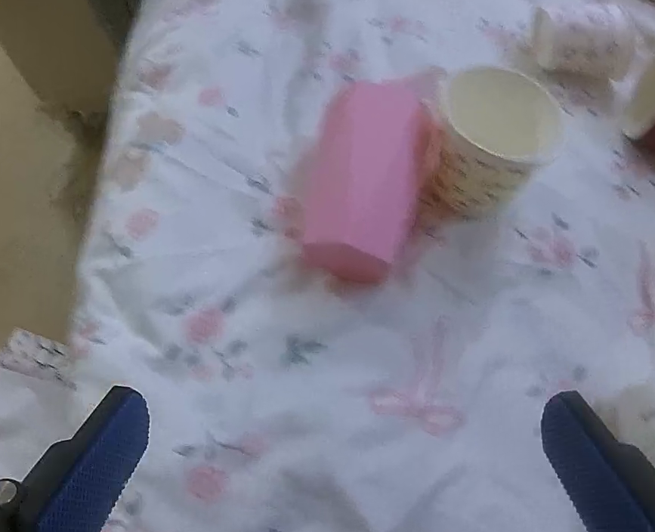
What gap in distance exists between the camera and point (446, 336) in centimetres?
23.8

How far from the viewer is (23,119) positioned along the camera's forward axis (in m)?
1.01

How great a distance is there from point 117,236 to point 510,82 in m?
0.24

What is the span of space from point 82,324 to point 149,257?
0.06 m

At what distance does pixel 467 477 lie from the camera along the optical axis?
205mm

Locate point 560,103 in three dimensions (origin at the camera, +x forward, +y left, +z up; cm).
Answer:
(31.4, -18.1, 12.7)

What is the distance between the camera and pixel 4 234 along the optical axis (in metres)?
0.87

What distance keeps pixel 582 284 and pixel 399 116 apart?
0.481 feet

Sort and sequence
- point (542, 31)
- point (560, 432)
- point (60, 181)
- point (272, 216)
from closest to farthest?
point (560, 432) → point (272, 216) → point (542, 31) → point (60, 181)

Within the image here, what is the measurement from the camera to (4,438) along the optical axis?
0.52 metres

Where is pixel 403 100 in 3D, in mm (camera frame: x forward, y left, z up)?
(236, -40, 89)

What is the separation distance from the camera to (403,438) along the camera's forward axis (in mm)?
215

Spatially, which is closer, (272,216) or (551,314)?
(551,314)

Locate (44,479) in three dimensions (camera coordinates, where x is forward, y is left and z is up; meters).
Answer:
(0.069, 0.054, -0.040)

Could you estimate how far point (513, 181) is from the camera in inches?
9.04

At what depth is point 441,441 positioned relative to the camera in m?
0.21

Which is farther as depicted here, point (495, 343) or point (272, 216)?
point (272, 216)

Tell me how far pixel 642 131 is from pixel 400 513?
296 millimetres

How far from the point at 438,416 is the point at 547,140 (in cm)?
15.2

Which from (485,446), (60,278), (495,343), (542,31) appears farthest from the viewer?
(60,278)

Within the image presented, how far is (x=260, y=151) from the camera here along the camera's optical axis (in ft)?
0.96

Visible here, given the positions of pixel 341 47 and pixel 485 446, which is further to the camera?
pixel 341 47

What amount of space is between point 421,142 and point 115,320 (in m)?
0.19
